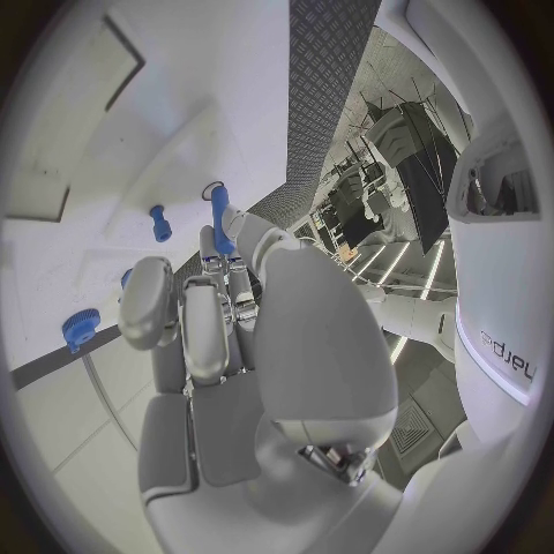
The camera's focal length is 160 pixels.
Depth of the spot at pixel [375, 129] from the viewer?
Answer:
around 104.8cm
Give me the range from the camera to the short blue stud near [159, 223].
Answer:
around 8.8cm
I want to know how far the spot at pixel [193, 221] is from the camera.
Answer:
around 14.2cm
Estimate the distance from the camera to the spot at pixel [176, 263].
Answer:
around 20.2cm
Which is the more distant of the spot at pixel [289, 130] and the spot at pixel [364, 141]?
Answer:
the spot at pixel [364, 141]
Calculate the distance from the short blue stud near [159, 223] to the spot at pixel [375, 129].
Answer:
around 183.8cm
